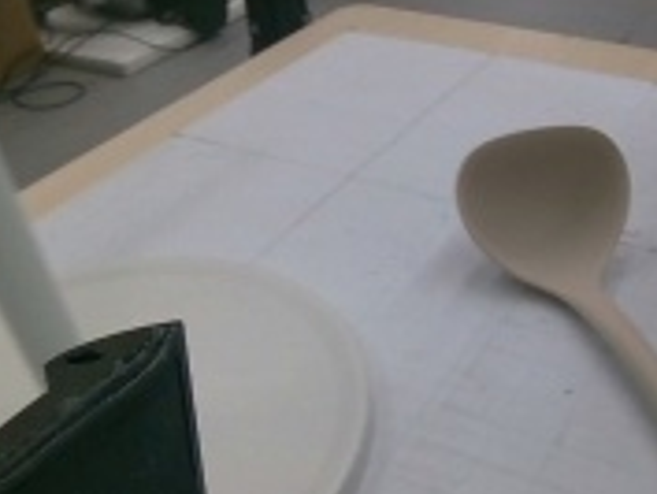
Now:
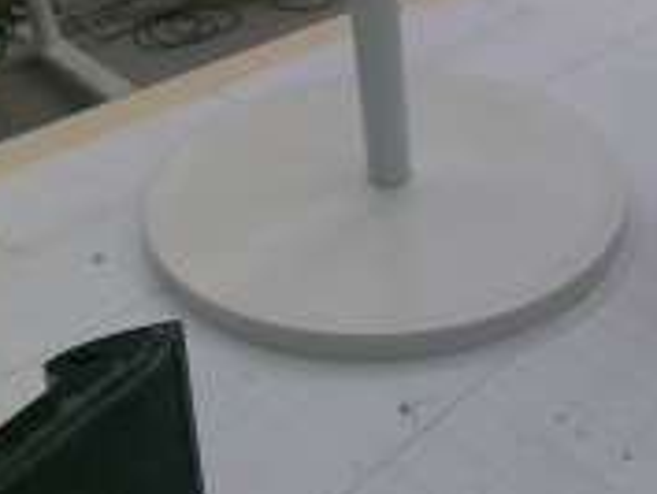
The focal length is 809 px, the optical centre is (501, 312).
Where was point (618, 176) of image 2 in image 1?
[356, 365]
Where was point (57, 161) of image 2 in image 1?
out of view
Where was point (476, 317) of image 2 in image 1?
out of view
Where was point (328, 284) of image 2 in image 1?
out of view
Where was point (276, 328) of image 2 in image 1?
out of view
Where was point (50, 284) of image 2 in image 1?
out of view
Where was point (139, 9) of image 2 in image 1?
out of view
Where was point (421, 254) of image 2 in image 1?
out of view
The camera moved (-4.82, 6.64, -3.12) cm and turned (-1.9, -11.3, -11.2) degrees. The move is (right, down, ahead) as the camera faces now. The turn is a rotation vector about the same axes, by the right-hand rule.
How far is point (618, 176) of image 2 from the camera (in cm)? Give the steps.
In image 1: (356, 365)
Lens distortion: small
Without the rotation = (356, 365) rotated by (1.9, 11.3, 11.2) degrees = (511, 324)
Parallax in y = 324 - 176 = 148 px
Pixels from centre = 324 - 312 = 12 px
Depth = (focal length * move down - pixels from centre * move ahead) / parallax = (809 * 6.64 - 12 * (-3.12)) / 148 = (5371.76 - (-37.44)) / 148 = 5409.2 / 148 = 36.5 cm
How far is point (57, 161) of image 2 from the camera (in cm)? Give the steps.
In image 1: out of view, so can't triangulate
Depth by eye: about 38.7 cm
